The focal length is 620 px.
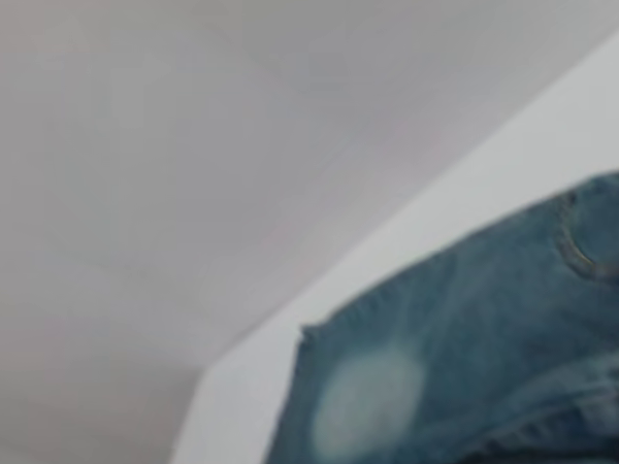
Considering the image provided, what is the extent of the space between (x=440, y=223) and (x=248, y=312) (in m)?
0.39

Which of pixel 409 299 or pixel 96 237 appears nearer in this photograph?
pixel 409 299

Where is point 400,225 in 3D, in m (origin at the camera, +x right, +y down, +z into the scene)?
(0.087, -0.006, 0.594)

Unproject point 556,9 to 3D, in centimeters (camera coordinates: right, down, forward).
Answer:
(17.1, -15.4, 43.5)

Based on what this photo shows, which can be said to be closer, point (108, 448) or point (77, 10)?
point (77, 10)

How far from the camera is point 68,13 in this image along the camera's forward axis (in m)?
0.52

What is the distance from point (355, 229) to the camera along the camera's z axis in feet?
2.17

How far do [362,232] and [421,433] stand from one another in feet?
1.04

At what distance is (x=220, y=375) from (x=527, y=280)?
2.031ft

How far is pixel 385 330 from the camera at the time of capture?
1.654ft

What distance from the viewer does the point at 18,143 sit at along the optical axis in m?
0.66

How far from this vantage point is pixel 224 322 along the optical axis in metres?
0.88

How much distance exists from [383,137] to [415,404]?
0.24 metres

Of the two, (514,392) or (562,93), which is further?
(562,93)

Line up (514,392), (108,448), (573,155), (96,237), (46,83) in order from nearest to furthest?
(514,392), (573,155), (46,83), (96,237), (108,448)

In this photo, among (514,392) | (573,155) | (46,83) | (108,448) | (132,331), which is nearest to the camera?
(514,392)

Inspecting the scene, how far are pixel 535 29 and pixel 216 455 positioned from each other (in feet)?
1.92

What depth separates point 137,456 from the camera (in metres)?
1.40

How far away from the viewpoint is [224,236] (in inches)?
28.31

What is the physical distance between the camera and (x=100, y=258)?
2.654 feet

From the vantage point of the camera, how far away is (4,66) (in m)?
0.58

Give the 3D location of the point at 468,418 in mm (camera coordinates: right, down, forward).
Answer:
(85, 99, 334)

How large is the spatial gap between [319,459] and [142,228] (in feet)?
1.18
